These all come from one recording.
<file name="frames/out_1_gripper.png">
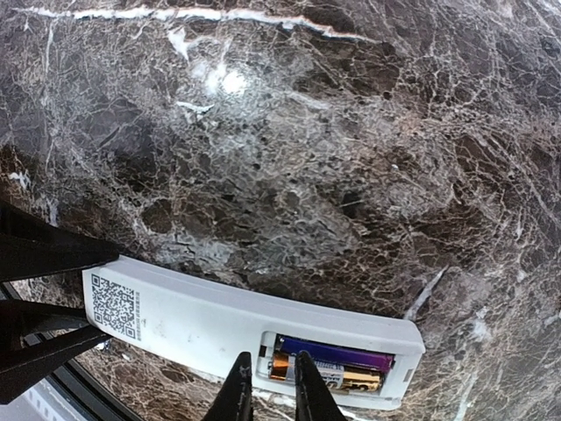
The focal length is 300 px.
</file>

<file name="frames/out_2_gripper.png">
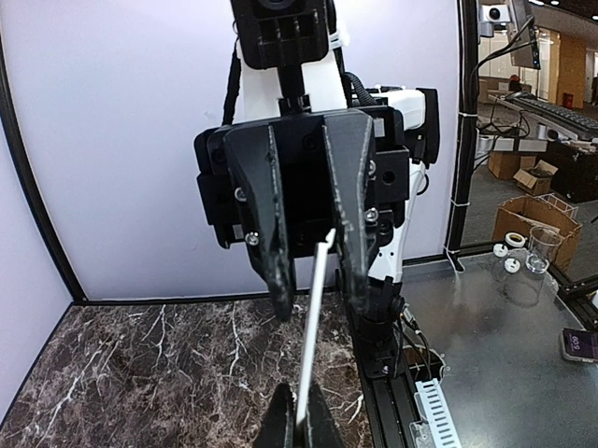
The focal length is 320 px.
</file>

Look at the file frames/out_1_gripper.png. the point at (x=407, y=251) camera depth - 0.111m
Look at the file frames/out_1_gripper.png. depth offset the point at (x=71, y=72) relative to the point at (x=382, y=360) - 0.037m
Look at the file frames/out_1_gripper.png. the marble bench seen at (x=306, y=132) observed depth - 0.114m
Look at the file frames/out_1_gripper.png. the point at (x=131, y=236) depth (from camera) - 0.134m
